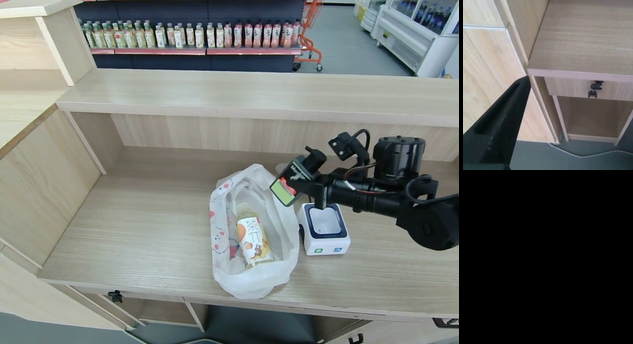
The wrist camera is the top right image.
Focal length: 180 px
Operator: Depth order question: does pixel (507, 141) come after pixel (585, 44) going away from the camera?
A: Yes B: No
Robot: B
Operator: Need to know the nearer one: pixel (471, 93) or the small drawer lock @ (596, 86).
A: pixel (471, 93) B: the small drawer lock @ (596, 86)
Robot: B
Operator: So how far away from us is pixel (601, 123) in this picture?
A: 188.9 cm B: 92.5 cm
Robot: B
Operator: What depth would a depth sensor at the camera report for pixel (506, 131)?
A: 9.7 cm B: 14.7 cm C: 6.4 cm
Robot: A
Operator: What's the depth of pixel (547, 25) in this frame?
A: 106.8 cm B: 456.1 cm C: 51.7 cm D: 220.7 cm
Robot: C
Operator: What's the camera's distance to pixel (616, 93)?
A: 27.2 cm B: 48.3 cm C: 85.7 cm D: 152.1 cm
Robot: B
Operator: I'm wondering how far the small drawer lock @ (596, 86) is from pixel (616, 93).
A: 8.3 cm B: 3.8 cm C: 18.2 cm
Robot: A
